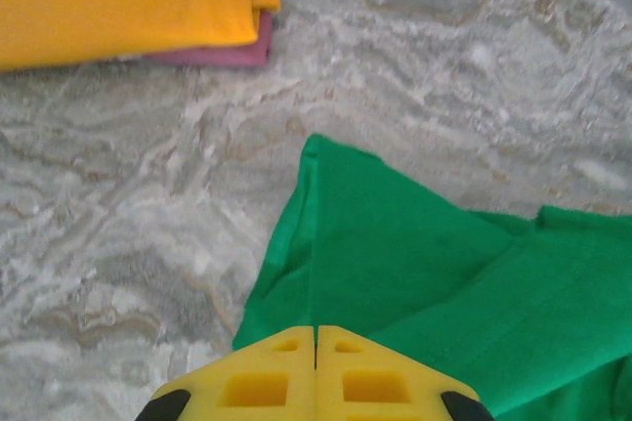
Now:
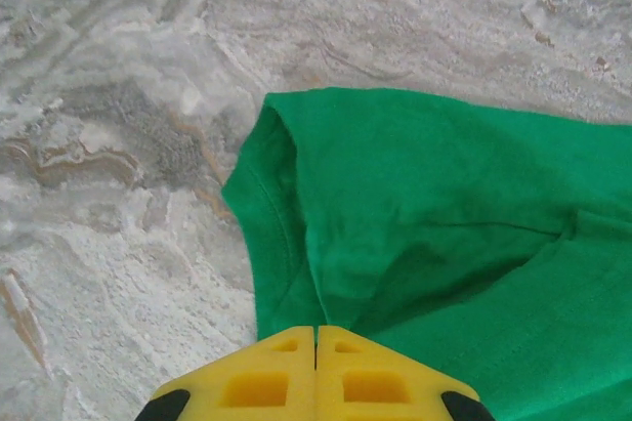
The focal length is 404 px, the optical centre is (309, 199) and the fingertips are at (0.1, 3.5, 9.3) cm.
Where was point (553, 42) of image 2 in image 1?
[508, 179]
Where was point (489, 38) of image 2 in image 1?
[451, 181]
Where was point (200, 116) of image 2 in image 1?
[210, 274]
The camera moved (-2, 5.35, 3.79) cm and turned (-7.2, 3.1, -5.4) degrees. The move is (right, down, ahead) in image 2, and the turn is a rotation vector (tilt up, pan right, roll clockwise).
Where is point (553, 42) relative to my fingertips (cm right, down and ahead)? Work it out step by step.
In image 1: (508, 179)
Lens distortion: small
Corrected for the turn = (508, 179) rotated by (7.2, -3.1, 5.4) degrees = (487, 146)
Shift in y = 146 − 42 = 104 px
Pixels from centre = 146 − 199 = -53 px
Depth = (focal length × move down − pixels from centre × move ahead) ÷ shift = (404 × 5.35 − (-53) × 3.79) ÷ 104 = (2161.4 − (-200.87)) ÷ 104 = 2362.27 ÷ 104 = 22.7 cm
Right of the camera ≈ 14.0 cm
Down from the camera ≈ -9.0 cm
Offset = (right, down, depth) − fingertips = (14.0, -9.0, 22.7) − (0.1, 3.5, 9.3) = (13.9, -12.5, 13.4) cm
Between the fingers? no
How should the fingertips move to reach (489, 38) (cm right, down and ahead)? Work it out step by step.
In image 1: (451, 181)
Lens distortion: small
Corrected for the turn = (451, 181) rotated by (7.2, -3.1, 5.4) degrees = (432, 143)
Shift in y = 143 − 38 = 105 px
Pixels from centre = 143 − 199 = -56 px
Depth = (focal length × move down − pixels from centre × move ahead) ÷ shift = (404 × 5.35 − (-56) × 3.79) ÷ 105 = (2161.4 − (-212.24)) ÷ 105 = 2373.64 ÷ 105 = 22.6 cm
Right of the camera ≈ 10.2 cm
Down from the camera ≈ -9.1 cm
Offset = (right, down, depth) − fingertips = (10.2, -9.1, 22.6) − (0.1, 3.5, 9.3) = (10.1, -12.6, 13.3) cm
Between the fingers? no
